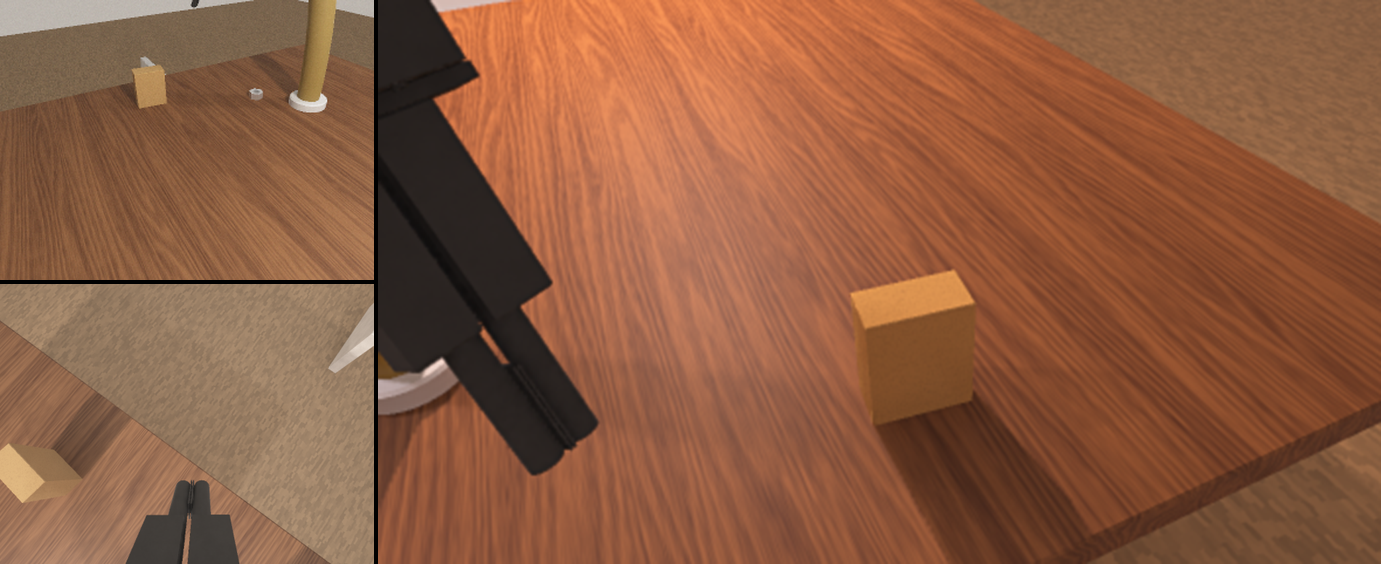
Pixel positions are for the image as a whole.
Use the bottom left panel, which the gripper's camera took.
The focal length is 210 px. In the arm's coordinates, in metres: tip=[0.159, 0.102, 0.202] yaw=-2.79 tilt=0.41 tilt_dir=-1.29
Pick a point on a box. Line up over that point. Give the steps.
Box: at (35, 472)
Spot straight below the gripper: (194, 479)
Offset right in the picture ≈ -0.211 m
Offset up in the picture ≈ 0.012 m
Picture right, in the arm's axes = (cos(yaw), sin(yaw)) = (cos(-2.79), sin(-2.79)) = (-0.939, -0.344)
Picture up, in the arm's axes = (-sin(yaw), cos(yaw)) = (0.344, -0.939)
Move = offset right × picture right + offset up × picture up = -0.211 × (-0.939, -0.344) + 0.012 × (0.344, -0.939) = (0.202, 0.061) m
Target = tip + move = (0.159, 0.102) + (0.202, 0.061) = (0.361, 0.163) m
Distance to move = √(0.202² + 0.061²) = 0.211 m
Already lined up (within 0.02 m)? 0.211 ≥ 0.02, so no
